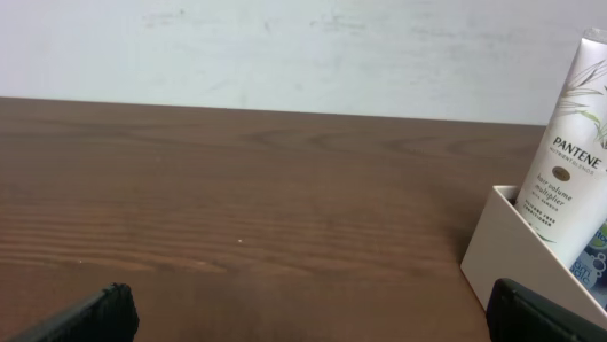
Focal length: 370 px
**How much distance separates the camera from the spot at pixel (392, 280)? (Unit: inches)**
12.8

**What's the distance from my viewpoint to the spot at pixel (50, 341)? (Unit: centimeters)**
6.6

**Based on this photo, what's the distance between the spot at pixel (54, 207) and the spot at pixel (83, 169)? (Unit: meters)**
0.073

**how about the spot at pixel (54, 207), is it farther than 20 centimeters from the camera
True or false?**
true

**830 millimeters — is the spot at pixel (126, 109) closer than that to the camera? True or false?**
true

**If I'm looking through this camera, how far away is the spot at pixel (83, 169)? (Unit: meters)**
0.436

